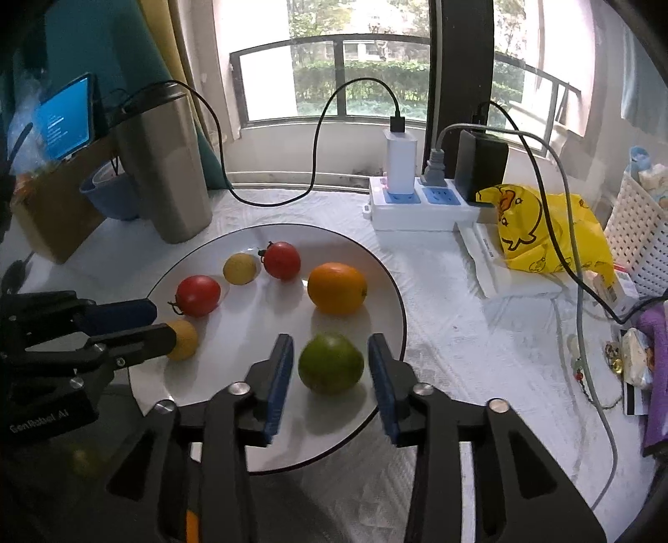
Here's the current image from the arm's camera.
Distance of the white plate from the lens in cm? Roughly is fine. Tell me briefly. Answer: I'd estimate 16 centimetres.
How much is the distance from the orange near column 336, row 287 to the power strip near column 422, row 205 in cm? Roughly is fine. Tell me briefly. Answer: Around 13 centimetres.
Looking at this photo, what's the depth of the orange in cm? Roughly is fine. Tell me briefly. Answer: Depth: 15 centimetres.
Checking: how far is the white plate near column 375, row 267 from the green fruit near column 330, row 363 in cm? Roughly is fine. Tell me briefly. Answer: Looks like 7 centimetres.
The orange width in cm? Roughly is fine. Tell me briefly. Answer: It measures about 4 centimetres.
